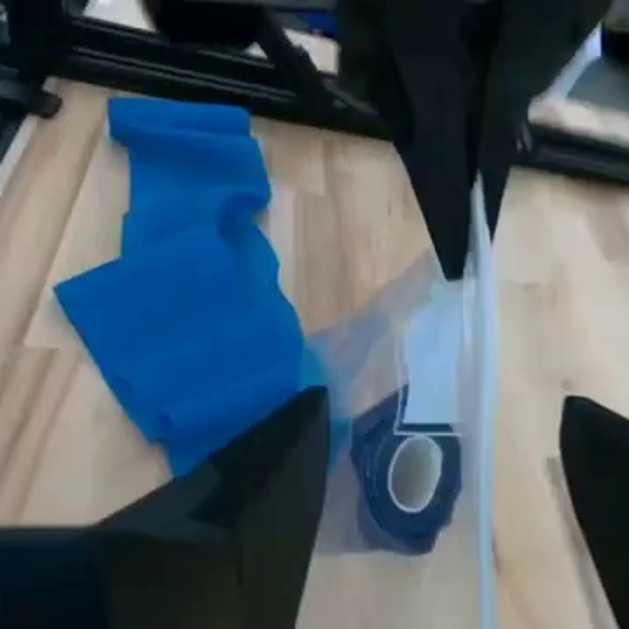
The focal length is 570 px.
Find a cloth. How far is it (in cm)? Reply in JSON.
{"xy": [180, 315], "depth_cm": 33.7}
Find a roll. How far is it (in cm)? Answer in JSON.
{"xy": [406, 462], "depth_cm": 16.7}
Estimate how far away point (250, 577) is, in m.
0.06
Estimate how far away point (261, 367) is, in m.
0.33
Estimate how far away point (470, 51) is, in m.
0.15
